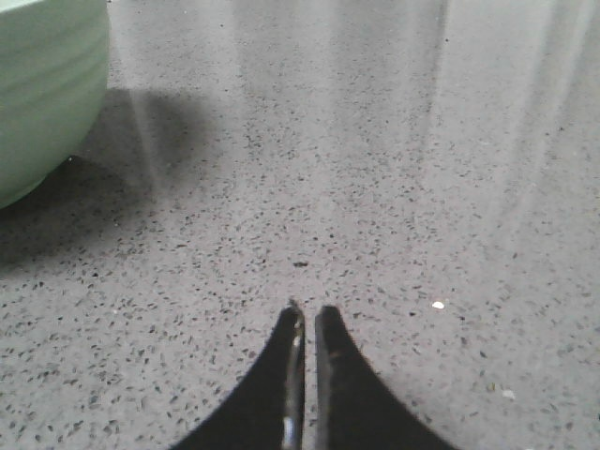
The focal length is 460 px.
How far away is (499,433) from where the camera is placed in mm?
132

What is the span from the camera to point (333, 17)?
49.5cm

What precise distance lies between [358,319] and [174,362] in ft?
0.213

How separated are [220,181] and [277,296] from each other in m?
0.090

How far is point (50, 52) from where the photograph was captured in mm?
173

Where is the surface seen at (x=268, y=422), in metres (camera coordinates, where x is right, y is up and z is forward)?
(-0.005, -0.031, 0.068)

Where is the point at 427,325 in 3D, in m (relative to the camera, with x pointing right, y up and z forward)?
(0.044, -0.039, 0.163)

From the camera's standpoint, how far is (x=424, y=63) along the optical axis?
0.375m

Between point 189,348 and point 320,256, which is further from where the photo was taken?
point 320,256

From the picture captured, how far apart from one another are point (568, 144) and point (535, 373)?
166 mm

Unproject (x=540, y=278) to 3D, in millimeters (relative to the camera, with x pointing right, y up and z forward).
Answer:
(92, -25, 180)

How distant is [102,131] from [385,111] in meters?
0.183

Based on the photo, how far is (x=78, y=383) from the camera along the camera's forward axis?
0.148 meters

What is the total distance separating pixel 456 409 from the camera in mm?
138

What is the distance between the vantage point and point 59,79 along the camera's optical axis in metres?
0.183

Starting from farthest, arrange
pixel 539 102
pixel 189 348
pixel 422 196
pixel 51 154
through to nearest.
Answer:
pixel 539 102 > pixel 422 196 > pixel 51 154 > pixel 189 348

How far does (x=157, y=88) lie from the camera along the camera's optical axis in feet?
1.144

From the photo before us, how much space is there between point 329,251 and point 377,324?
0.042m

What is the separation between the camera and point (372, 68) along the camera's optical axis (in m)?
0.368

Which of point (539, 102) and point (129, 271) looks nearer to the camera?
point (129, 271)

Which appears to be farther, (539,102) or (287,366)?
(539,102)

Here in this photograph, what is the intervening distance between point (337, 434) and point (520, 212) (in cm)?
18.0

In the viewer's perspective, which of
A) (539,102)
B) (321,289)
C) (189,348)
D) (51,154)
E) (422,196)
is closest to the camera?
(189,348)
